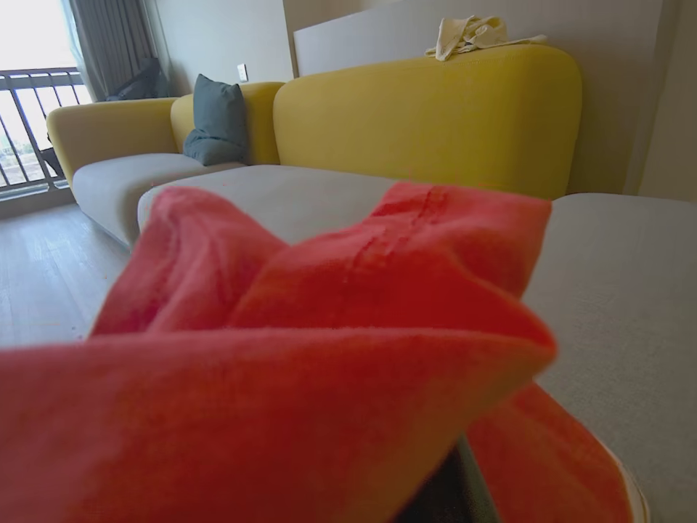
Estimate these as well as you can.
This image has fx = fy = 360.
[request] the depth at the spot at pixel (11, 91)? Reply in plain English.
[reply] Its depth is about 2551 mm.
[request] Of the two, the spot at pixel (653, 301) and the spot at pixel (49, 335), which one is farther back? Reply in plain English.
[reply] The spot at pixel (49, 335), it's more distant.
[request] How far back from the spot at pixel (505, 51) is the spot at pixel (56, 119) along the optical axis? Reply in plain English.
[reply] Roughly 1248 mm.
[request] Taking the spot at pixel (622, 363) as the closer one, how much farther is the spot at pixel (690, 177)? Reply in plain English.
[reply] Roughly 677 mm.
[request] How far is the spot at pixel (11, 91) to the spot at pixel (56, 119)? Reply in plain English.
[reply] The distance is about 963 mm.
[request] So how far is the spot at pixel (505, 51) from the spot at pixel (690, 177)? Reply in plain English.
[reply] That's roughly 689 mm.
